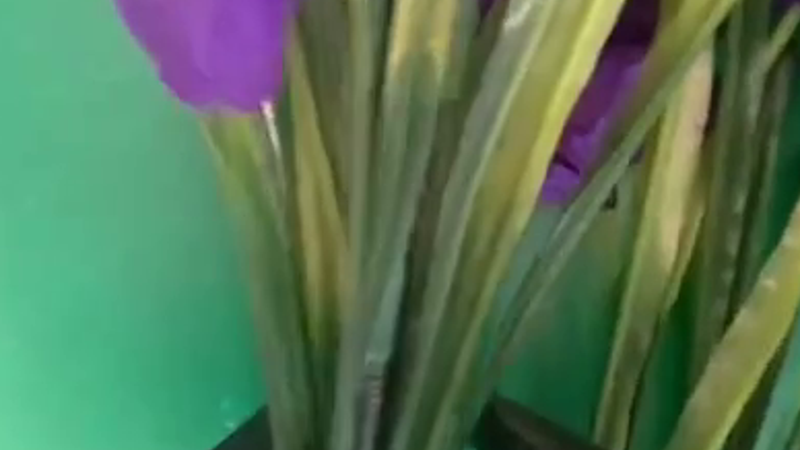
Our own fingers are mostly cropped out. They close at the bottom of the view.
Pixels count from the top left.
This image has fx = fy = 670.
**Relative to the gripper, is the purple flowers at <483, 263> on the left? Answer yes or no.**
no

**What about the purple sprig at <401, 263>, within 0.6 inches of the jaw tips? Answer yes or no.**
no

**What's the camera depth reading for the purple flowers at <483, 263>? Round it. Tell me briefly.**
3 inches.

